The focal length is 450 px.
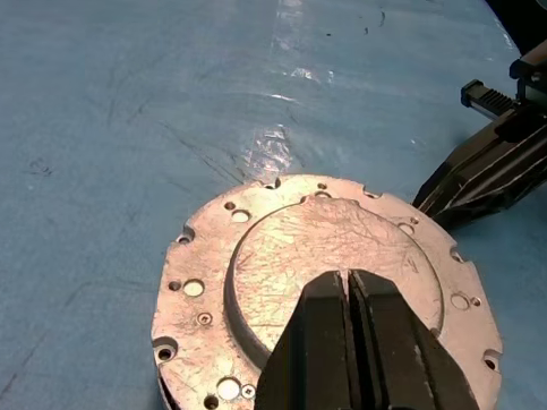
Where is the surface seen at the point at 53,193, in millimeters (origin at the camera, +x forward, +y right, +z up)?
(190, -91, 5)

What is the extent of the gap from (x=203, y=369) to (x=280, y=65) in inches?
8.18

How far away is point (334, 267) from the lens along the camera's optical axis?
0.383 feet

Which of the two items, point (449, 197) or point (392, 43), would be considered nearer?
point (449, 197)

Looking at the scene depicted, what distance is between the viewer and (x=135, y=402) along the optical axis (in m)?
0.142

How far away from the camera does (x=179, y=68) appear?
0.830 feet

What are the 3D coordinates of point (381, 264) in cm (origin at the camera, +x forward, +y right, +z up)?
(11.9, 2.9, -1.6)

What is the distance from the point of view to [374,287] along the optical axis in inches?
3.37

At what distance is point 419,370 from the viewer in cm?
6.4

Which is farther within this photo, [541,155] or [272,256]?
[541,155]

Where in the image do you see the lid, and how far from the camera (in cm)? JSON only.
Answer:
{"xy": [280, 290], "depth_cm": 11.1}

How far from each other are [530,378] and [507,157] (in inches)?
3.40

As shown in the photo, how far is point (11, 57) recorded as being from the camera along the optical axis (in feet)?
0.789

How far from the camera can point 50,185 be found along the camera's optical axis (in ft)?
0.630

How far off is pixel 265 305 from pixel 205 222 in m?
0.036

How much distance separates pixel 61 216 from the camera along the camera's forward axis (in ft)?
0.599

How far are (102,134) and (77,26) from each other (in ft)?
0.300

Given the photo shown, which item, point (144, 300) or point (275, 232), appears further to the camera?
point (144, 300)
